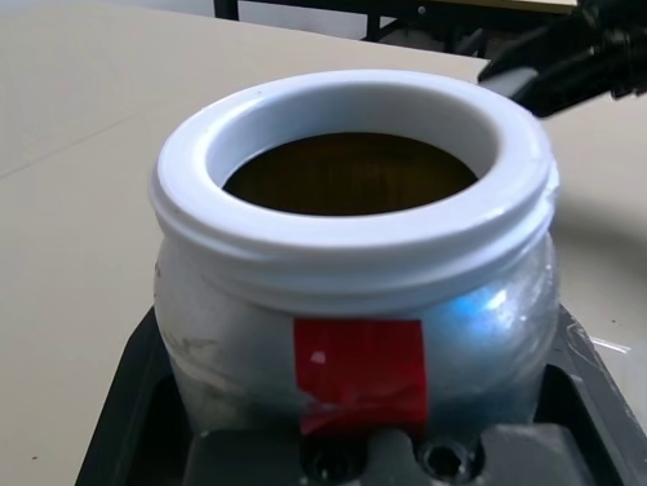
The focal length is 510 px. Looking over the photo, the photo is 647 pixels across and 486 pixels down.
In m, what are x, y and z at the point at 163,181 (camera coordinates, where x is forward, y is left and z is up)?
(0.070, 0.022, 0.008)

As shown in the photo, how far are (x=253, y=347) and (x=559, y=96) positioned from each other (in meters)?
0.304

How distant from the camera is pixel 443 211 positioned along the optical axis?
0.201ft

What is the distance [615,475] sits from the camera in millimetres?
65

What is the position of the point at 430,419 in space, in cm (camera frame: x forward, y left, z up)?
(6.5, -1.4, -2.2)

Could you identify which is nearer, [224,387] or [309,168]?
[224,387]

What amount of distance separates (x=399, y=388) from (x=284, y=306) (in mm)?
17

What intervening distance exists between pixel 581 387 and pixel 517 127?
0.128ft

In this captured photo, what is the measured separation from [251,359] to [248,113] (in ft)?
0.142

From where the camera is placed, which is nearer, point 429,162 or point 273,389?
point 273,389

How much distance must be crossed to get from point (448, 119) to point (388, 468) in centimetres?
5.6

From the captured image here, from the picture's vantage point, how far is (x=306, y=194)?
100 mm

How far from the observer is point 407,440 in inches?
2.41

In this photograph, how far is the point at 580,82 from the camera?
0.300 meters

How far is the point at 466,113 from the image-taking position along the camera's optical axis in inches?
3.27

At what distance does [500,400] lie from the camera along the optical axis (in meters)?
0.069

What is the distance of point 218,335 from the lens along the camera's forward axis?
0.066 metres

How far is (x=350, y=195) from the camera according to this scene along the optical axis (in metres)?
0.101

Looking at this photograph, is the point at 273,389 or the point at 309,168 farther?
the point at 309,168

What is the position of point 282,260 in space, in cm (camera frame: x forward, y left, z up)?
(5.8, 0.5, -0.2)
